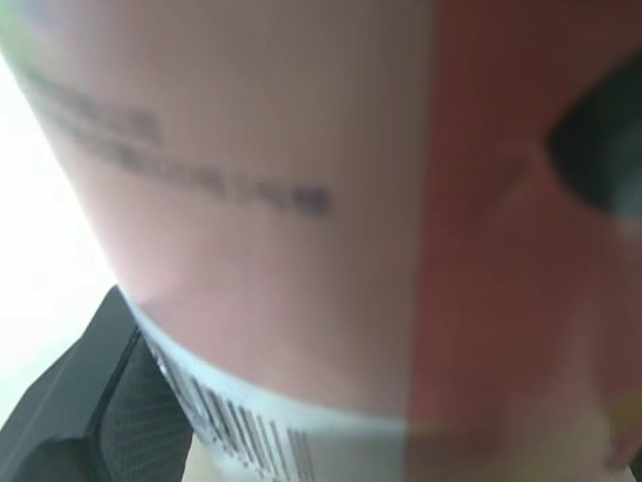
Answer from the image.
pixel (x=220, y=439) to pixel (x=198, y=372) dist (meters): 0.010
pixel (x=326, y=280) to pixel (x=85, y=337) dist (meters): 0.034
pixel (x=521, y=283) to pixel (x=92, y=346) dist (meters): 0.047
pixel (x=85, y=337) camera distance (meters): 0.064
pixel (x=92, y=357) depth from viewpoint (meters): 0.062
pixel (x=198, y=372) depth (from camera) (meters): 0.055
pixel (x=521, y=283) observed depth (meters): 0.046
